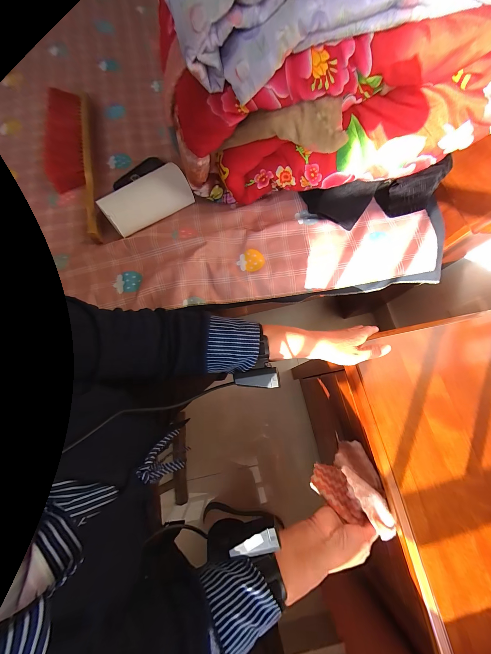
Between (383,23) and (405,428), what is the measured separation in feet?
1.673

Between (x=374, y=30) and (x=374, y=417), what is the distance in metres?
0.488

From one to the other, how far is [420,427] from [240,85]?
0.529 metres

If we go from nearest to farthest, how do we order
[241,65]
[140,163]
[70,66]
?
[241,65] < [140,163] < [70,66]

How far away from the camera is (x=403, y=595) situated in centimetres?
37.7

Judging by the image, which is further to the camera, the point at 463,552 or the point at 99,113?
the point at 99,113

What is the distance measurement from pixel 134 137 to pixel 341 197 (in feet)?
1.597

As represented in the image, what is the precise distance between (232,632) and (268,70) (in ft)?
2.082

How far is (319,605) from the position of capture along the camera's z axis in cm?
67.4

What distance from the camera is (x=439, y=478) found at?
33.8 centimetres

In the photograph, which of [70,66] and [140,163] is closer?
[140,163]

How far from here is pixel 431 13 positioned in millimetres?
251

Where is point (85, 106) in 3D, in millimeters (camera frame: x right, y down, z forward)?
(-368, -509, 524)

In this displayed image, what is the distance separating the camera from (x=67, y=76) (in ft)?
1.747

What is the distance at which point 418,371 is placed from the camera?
374 mm

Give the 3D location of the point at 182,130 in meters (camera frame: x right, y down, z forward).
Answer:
(-0.095, -0.297, 0.342)

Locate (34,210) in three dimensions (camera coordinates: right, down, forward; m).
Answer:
(-0.419, -0.231, 0.451)

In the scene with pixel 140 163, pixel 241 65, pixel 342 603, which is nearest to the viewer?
pixel 241 65

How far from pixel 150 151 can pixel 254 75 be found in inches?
14.45

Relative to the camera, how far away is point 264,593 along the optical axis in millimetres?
275

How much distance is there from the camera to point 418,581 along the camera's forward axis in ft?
1.032

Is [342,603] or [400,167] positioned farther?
[342,603]

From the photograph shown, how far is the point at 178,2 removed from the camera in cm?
25.3
